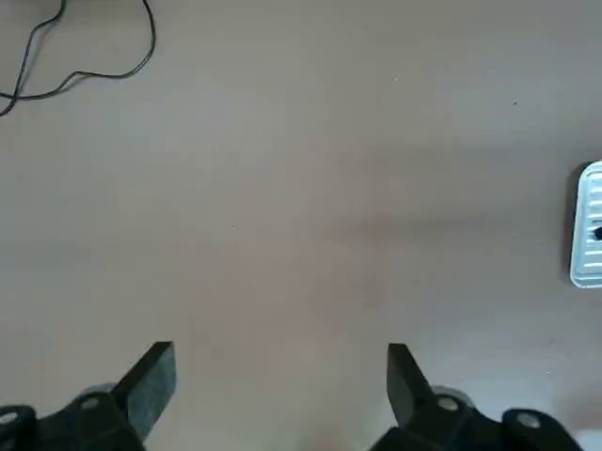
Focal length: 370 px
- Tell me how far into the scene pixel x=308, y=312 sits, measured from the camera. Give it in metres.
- 0.613 m.
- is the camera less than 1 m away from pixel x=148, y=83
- Yes.
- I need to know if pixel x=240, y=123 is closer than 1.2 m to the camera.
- Yes.
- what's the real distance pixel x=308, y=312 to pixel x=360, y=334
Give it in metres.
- 0.098 m.
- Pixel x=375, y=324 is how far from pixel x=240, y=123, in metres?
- 0.390 m.
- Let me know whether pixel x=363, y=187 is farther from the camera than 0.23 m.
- Yes.
